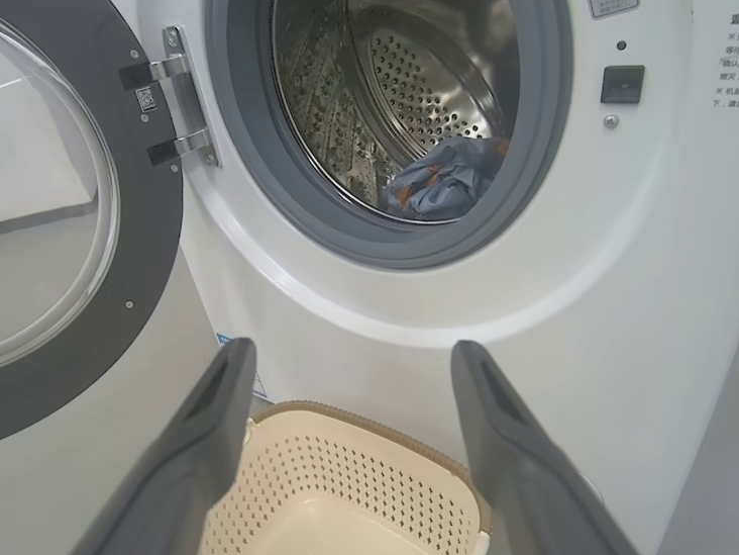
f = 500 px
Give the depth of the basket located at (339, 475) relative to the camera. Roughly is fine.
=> Its depth is about 592 mm.
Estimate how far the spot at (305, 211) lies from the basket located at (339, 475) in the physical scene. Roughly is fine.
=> Looks like 322 mm.
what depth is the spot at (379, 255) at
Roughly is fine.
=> Roughly 493 mm.
